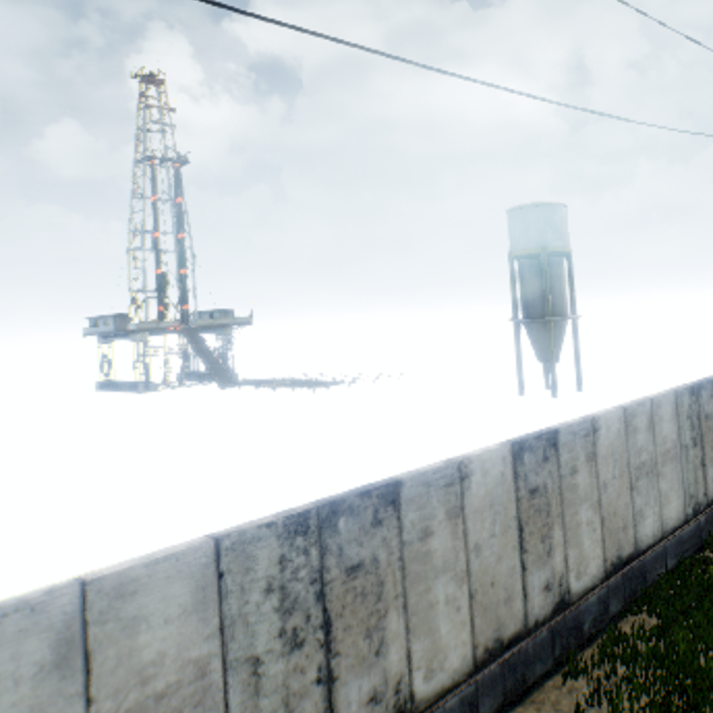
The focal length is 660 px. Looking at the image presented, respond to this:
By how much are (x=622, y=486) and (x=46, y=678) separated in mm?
9831

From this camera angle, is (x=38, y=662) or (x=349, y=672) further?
(x=349, y=672)

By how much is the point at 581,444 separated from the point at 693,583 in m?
4.15

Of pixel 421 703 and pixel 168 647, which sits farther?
pixel 421 703

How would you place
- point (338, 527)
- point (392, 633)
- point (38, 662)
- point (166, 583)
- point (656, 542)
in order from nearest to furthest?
point (38, 662)
point (166, 583)
point (338, 527)
point (392, 633)
point (656, 542)

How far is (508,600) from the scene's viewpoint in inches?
400

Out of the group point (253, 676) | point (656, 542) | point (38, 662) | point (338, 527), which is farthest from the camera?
point (656, 542)

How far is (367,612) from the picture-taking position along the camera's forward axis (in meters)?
8.43

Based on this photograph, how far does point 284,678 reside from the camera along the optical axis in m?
7.71

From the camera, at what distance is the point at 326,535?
8.03m

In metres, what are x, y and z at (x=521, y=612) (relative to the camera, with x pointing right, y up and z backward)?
(2.61, -3.88, -10.35)

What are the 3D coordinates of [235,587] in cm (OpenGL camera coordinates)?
(-113, -230, -732)

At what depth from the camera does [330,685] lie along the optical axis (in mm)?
8085

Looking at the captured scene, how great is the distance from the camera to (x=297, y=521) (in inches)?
306

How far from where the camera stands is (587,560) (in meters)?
11.6

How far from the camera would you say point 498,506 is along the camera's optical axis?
1003 centimetres

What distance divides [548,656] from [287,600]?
17.3 feet

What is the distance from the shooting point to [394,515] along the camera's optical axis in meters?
8.70

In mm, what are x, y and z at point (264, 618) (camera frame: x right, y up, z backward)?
(-865, -2694, -7538)

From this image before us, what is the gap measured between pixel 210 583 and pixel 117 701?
45.2 inches

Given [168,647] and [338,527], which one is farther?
[338,527]

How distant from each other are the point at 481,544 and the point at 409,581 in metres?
1.47

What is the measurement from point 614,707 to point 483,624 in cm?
215
